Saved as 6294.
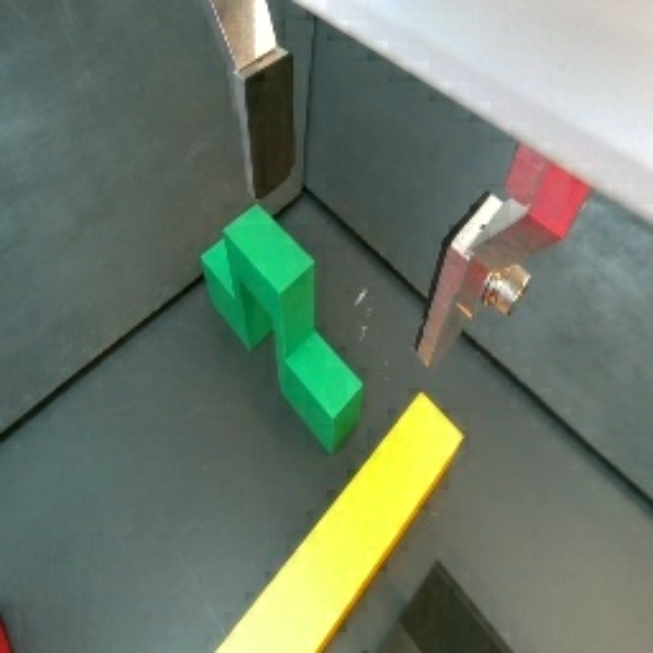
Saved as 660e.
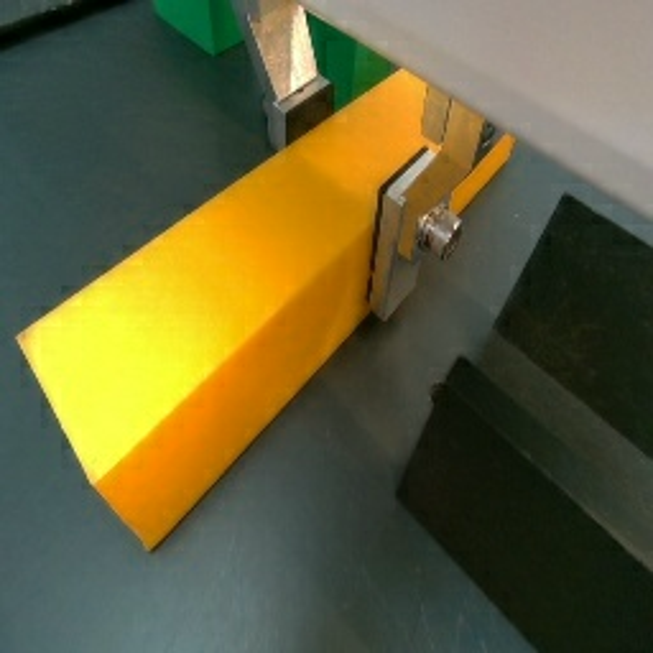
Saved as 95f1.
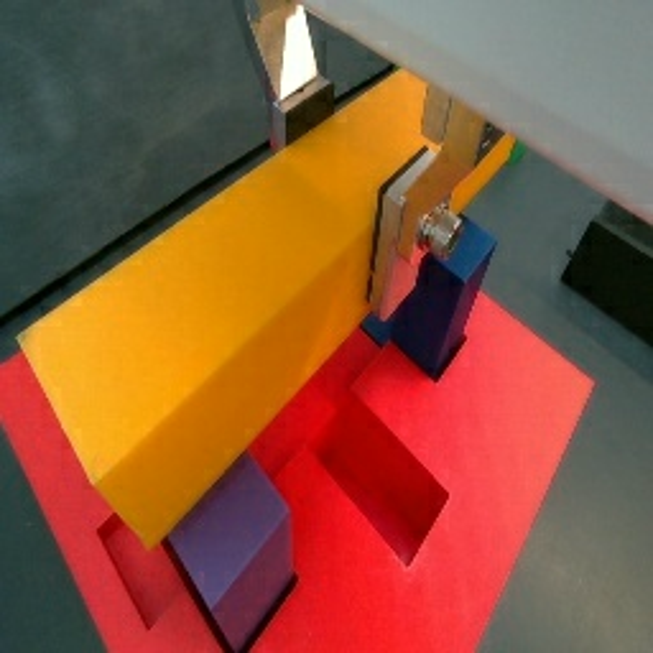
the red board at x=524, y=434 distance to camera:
0.198 m
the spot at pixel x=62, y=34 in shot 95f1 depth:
0.299 m
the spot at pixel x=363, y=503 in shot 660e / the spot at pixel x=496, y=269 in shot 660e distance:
0.094 m
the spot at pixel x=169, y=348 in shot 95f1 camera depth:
0.089 m
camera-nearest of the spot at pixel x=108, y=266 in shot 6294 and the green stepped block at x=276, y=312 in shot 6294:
the green stepped block at x=276, y=312 in shot 6294
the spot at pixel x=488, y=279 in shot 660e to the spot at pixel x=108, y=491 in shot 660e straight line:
0.142 m
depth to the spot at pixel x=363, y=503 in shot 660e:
0.115 m
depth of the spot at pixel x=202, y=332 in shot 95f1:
0.092 m
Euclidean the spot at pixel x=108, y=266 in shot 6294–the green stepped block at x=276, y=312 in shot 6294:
0.171 m
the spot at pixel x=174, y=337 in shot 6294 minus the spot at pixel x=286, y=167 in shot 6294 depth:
0.168 m
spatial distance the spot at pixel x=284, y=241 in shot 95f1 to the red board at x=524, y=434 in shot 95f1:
0.155 m
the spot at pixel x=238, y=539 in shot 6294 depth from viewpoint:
0.276 m
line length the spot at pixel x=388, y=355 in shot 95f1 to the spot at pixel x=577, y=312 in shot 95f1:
0.194 m
